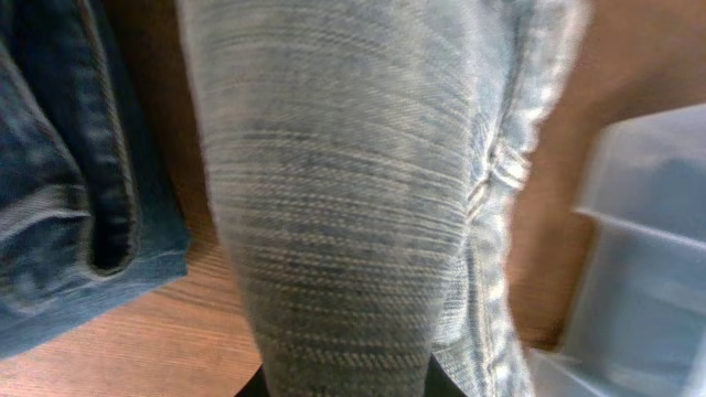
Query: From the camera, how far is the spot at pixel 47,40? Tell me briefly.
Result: 0.137 metres, roughly.
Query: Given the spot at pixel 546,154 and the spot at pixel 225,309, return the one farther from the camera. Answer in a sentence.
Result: I think the spot at pixel 546,154.
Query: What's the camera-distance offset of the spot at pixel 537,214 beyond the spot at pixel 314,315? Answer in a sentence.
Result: My estimate is 0.174 metres.
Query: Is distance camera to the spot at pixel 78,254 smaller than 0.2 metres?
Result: yes
